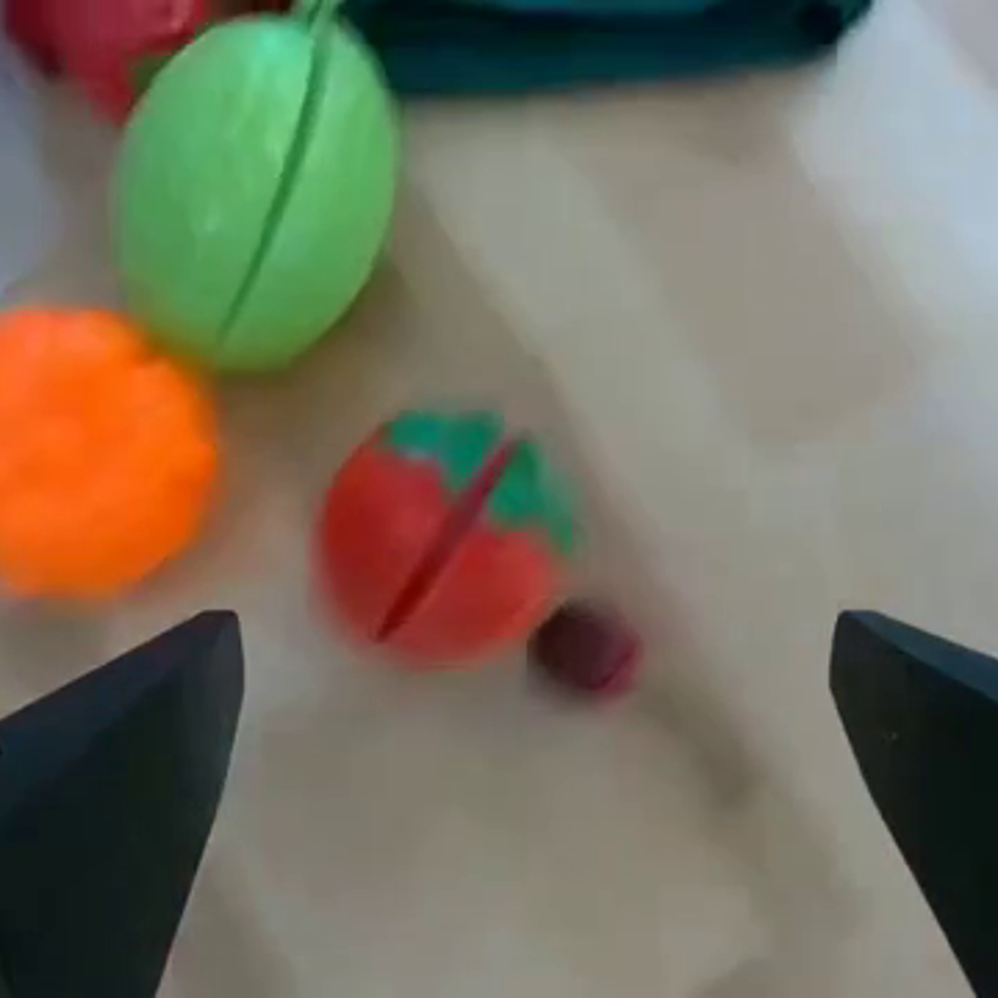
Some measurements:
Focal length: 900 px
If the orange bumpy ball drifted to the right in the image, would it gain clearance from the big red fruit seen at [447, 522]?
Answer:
no
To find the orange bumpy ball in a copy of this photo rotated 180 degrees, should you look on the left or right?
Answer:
right
